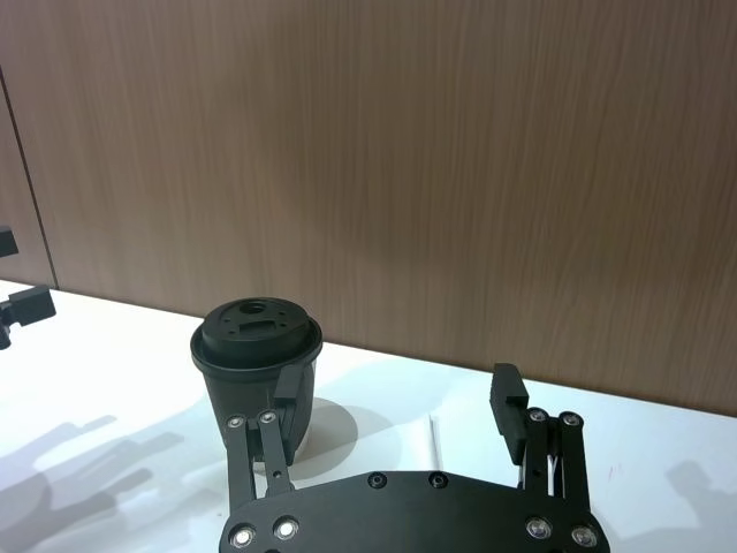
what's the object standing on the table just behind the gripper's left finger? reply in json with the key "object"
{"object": "black cup with a lid"}
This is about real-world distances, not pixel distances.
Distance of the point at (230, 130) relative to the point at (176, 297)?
Straight-line distance, the point at (176, 297) to the point at (230, 130): 8.8 in.
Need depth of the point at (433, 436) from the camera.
The point at (433, 436) appears at a camera distance of 14.3 in.
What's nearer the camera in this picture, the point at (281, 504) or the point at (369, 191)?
Looking at the point at (281, 504) and the point at (369, 191), what sits nearer the lens is the point at (281, 504).
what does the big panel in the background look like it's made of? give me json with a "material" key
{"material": "wood or wood-grain laminate"}
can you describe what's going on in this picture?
a black robot gripper with two open fingers is reaching over a white tabletop, with one finger in front of a dark item. a brown panel stands behind the table, and shadows fall across the surface. part of another dark mechanical thing pokes in at the left edge.
